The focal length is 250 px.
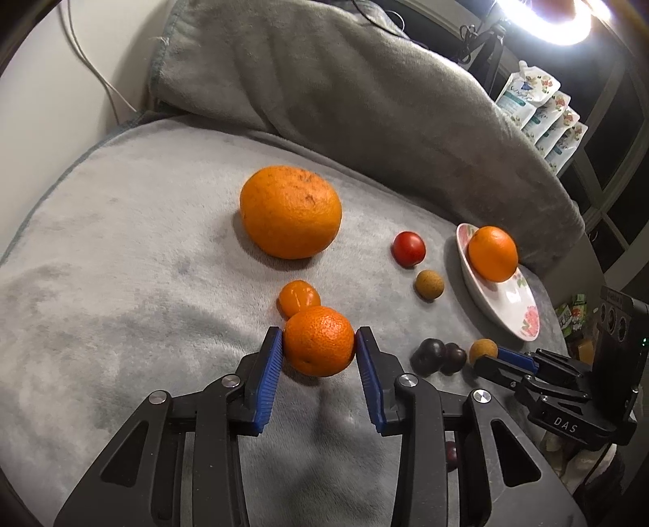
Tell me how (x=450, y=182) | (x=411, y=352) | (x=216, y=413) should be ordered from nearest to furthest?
(x=216, y=413), (x=411, y=352), (x=450, y=182)

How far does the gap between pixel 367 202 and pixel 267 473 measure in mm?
265

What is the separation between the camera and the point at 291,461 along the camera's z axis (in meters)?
0.097

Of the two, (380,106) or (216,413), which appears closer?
(216,413)

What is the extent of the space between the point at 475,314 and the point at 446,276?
0.054 m

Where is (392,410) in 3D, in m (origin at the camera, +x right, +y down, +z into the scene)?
(0.023, 0.045, 0.068)

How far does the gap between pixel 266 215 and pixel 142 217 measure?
9.8 cm

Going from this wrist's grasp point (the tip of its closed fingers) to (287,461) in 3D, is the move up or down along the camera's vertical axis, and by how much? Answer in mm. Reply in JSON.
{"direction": "down", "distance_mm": 61}

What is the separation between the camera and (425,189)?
0.316 metres

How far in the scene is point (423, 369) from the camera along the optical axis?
0.157 m

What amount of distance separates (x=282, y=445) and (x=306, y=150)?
0.989 ft

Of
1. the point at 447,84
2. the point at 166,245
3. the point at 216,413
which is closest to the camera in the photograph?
the point at 216,413

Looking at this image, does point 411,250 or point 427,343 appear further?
point 411,250

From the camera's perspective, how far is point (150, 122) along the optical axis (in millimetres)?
211

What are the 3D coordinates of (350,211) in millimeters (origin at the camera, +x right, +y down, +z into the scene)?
(31, -58, 246)

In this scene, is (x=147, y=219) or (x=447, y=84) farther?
(x=447, y=84)

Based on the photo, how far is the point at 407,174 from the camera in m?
0.301

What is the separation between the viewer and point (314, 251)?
0.553 ft

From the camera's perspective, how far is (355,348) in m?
0.119

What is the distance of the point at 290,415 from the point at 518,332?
0.268 meters

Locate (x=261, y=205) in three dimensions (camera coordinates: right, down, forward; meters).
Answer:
(-0.036, -0.039, 0.147)

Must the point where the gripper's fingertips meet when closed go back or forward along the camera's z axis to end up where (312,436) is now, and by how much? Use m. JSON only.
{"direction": "back", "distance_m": 0.021}

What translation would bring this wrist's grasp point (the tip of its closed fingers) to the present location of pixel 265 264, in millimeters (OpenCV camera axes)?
(-37, -38, 39)

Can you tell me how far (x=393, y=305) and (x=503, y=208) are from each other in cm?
30.9

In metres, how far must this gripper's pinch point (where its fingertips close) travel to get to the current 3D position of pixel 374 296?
0.075

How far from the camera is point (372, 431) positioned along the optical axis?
121 mm

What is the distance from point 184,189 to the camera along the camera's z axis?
7.03 inches
